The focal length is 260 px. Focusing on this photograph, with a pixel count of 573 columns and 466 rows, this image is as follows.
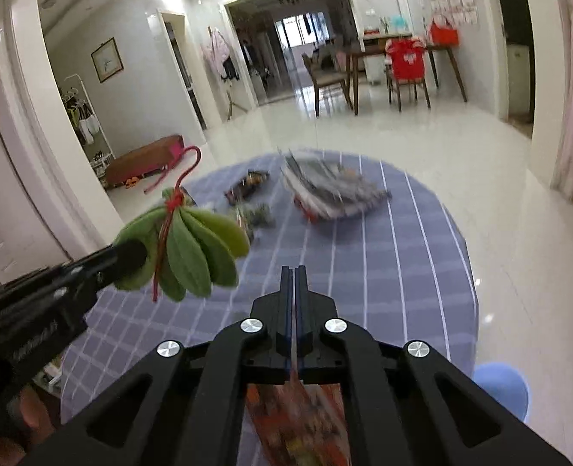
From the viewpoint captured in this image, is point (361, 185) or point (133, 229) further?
point (361, 185)

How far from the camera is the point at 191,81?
3.479m

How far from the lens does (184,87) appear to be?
2.890 m

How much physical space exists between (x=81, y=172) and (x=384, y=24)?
4527 millimetres

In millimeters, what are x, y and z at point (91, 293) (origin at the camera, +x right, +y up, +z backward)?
(-85, -29, -91)

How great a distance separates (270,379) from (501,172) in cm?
188.2

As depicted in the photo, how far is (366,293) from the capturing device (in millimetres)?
231

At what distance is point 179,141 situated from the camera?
2968 millimetres

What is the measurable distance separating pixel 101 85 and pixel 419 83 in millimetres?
3941

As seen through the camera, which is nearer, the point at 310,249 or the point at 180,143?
the point at 310,249

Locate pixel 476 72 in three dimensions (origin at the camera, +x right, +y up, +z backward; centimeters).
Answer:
(201.3, 163.6, -185.9)

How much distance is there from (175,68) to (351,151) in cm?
250.9

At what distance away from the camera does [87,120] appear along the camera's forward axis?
8.823 ft

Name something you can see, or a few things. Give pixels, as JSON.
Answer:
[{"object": "blurred colourful wrapper", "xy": [304, 436]}]

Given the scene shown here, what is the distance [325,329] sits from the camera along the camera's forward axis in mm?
75

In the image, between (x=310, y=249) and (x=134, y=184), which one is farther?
(x=134, y=184)

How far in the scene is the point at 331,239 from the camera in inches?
11.53

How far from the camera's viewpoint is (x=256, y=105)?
13.965 feet
